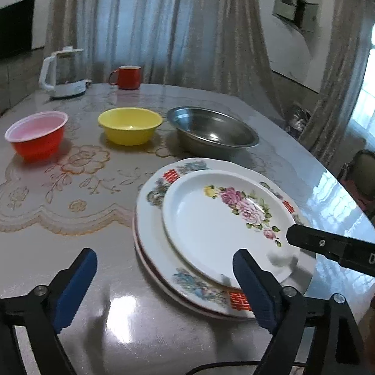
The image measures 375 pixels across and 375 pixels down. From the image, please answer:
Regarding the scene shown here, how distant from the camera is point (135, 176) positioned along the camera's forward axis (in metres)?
0.27

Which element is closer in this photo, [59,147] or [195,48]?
[59,147]

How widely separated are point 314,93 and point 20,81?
3.58 m

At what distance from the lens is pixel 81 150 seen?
0.953 feet

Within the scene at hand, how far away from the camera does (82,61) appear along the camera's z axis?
0.48 metres

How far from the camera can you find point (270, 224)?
0.22 metres

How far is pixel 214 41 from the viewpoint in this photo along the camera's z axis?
142.3 cm

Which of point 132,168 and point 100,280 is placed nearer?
point 100,280

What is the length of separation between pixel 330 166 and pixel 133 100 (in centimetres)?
237.0

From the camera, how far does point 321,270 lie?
0.21 m

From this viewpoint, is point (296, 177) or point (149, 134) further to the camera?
point (296, 177)

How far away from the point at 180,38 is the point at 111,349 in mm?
2002

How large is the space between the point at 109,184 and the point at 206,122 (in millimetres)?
255

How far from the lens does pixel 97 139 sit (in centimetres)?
32.5

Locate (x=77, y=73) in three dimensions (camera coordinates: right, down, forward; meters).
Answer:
(-0.347, -0.382, 0.481)

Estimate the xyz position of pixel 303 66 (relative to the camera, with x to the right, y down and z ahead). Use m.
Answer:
(1.695, -1.692, 1.974)

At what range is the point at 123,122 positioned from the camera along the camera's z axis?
14.47 inches

